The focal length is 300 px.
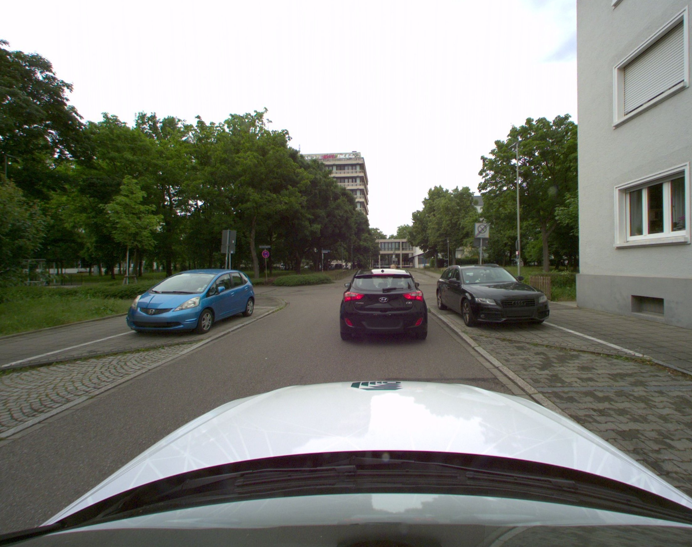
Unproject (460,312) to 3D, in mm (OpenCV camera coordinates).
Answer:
(2927, 978, 7529)

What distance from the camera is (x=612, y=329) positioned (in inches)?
229

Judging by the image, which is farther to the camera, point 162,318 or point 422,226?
point 422,226

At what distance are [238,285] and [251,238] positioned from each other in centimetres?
1800

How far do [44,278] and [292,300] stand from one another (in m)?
8.30

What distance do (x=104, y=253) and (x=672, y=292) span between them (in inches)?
1819

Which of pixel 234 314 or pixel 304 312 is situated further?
pixel 304 312

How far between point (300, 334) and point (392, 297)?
2.45m

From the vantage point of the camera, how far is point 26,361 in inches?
218

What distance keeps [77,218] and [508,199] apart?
37511 mm

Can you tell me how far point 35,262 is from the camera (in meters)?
9.98

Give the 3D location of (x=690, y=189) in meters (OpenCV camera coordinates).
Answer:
(6.85, -1.65, 5.43)

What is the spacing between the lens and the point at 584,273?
849cm

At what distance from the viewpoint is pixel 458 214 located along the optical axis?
42287 mm

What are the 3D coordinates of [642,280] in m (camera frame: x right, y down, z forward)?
(6.91, 0.16, 6.50)

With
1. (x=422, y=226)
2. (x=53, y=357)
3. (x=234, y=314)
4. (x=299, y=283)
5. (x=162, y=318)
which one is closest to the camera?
(x=53, y=357)

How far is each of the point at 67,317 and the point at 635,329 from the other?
1351 centimetres

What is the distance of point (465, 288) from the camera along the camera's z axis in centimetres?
716

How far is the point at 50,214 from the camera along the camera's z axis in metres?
9.58

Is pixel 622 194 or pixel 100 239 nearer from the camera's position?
pixel 622 194

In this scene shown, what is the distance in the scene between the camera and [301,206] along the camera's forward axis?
30.3 metres

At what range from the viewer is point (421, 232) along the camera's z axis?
4818 cm

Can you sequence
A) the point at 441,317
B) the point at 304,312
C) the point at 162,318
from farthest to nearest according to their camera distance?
the point at 304,312, the point at 441,317, the point at 162,318
